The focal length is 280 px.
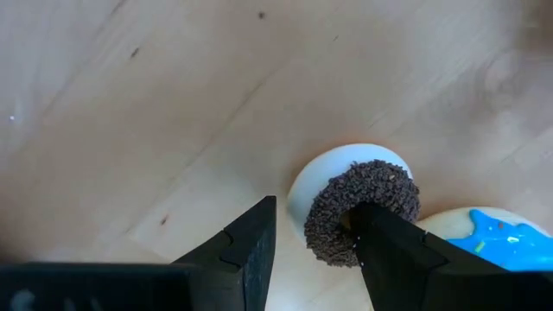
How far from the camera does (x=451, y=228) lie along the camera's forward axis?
0.11 m

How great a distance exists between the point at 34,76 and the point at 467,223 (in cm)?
15.9

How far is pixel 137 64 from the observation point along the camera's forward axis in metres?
0.09

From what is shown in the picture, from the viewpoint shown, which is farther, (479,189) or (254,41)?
(479,189)

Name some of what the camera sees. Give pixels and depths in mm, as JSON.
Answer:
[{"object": "small donut", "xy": [352, 186], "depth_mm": 93}]

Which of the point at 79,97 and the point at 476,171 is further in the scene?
the point at 476,171

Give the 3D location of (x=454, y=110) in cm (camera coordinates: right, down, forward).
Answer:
(6.9, -1.9, 10.8)

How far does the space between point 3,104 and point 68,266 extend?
3.35 inches

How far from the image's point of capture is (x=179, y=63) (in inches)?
3.47

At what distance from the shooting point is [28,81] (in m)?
0.09

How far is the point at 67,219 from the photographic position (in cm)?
10.8

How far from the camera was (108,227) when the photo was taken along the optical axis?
0.11 metres

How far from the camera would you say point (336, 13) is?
3.44 inches

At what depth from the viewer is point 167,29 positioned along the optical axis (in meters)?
0.08

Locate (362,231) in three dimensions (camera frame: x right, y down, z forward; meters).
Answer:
(0.026, 0.022, 0.085)

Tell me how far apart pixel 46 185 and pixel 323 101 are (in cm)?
10.5

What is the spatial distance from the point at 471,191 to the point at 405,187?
0.06m
